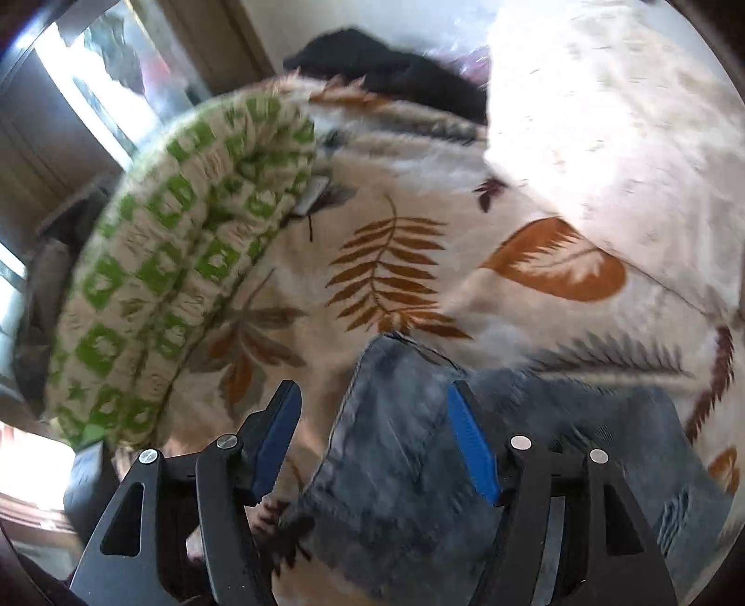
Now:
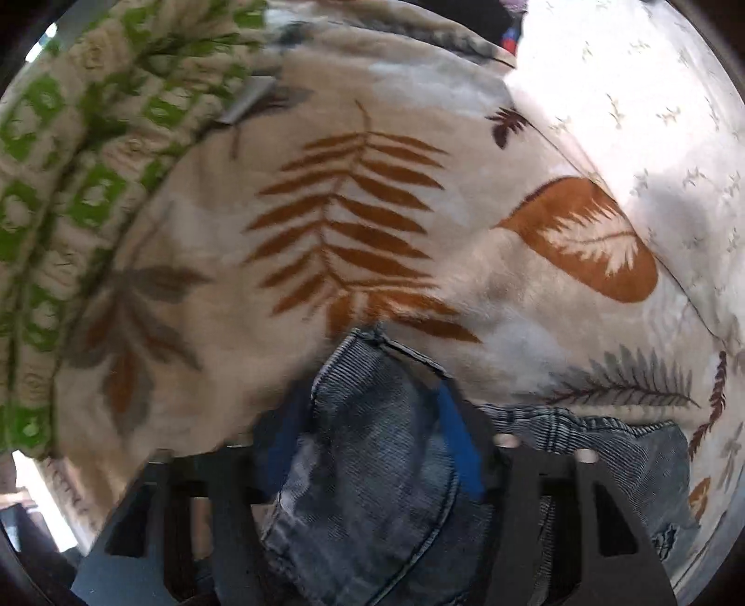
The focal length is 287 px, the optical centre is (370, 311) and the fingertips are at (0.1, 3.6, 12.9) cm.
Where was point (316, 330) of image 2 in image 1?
[372, 335]
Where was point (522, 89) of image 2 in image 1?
[496, 161]
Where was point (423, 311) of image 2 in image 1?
[432, 321]
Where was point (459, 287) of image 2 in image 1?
[454, 306]
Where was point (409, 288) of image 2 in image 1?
[424, 309]
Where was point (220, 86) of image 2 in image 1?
[292, 188]
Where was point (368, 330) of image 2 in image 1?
[391, 331]
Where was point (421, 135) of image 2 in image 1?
[429, 214]
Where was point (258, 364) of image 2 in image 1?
[340, 356]
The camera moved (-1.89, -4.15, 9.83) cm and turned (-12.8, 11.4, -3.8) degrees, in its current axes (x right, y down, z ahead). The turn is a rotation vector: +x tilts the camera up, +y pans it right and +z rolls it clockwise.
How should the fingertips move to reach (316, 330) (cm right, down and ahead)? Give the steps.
Match in image 1: (372, 335)
Lens distortion: small
Corrected for the turn = (372, 335) rotated by (12.8, -11.4, 3.8) degrees = (314, 268)
Shift in y = 268 - 330 = -62 px
Pixels from centre = 268 - 311 = -43 px
Depth = (focal length × move down - pixels from centre × move ahead) / shift = (287 × (-4.15) - (-43) × 9.83) / (-62) = (-1191.05 - (-422.69)) / (-62) = -768.36 / (-62) = 12.4 cm
Right of the camera = (x - centre x) × depth / focal length = (316 - 370) × 12.4 / 287 = -2.3 cm
Down from the camera = (y - centre y) × depth / focal length = (330 - 311) × 12.4 / 287 = 0.8 cm
Offset = (right, down, depth) - fingertips = (-2.3, 0.8, 12.4) - (0.1, 3.6, 12.9) = (-2.4, -2.8, -0.5) cm
Between the fingers? no
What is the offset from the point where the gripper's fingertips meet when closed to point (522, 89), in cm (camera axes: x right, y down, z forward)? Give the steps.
Match in image 1: (496, 161)
Lens distortion: too large to triangulate
Depth ≈ 15.1 cm
Right of the camera ≈ 12.0 cm
Down from the camera ≈ -17.5 cm
Offset = (right, down, depth) - fingertips = (12.0, -17.5, 15.1) - (0.1, 3.6, 12.9) = (11.9, -21.1, 2.2) cm
Between the fingers? no
